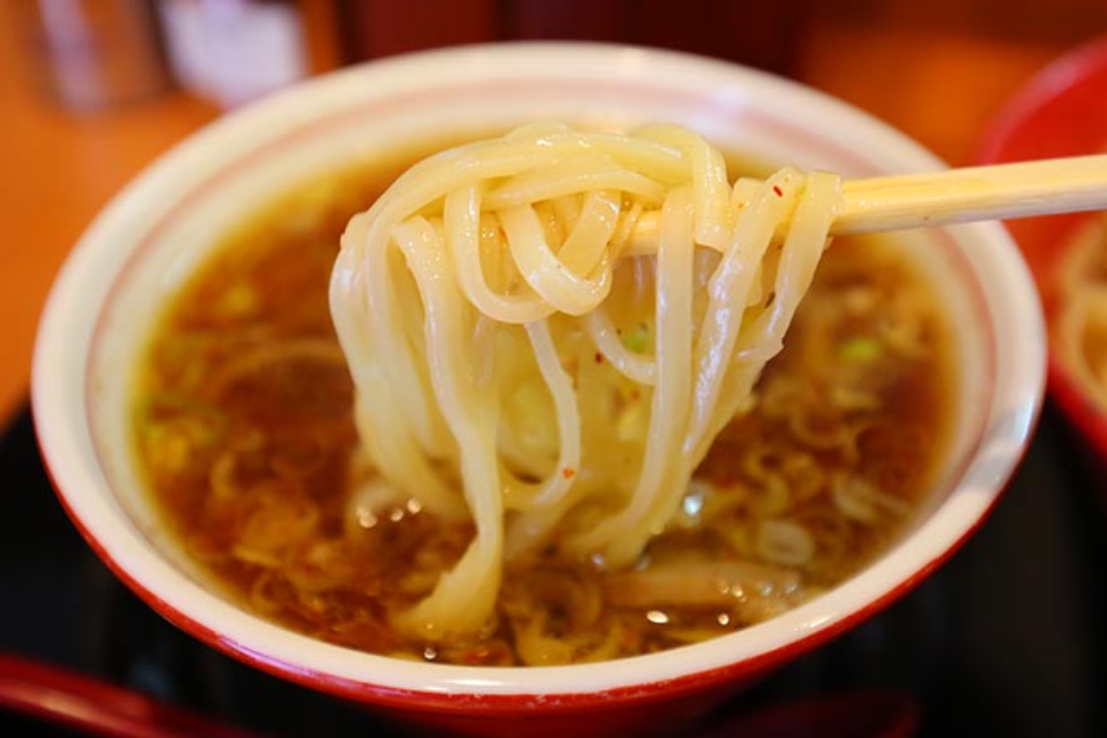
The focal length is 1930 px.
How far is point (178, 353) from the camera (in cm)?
42.2
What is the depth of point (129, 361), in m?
0.405
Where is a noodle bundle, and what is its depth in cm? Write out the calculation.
Location: (562, 336)
Opposite edges: (381, 502), (789, 170)
Apparent span = sqrt((789 - 381)^2 + (502 - 170)^2) = 526 px
Actual span: about 9.3 cm
Distance from the camera = focal length * actual span / apparent span = 1930 * 9.3 / 526 = 34.1 cm
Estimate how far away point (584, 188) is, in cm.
33.1
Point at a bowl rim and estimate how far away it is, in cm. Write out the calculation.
Location: (493, 680)
Opposite edges: (32, 403), (1022, 445)
Apparent span = sqrt((1022 - 32)^2 + (445 - 403)^2) = 991 px
Actual span: about 17.2 cm
Distance from the camera = focal length * actual span / apparent span = 1930 * 17.2 / 991 = 33.5 cm
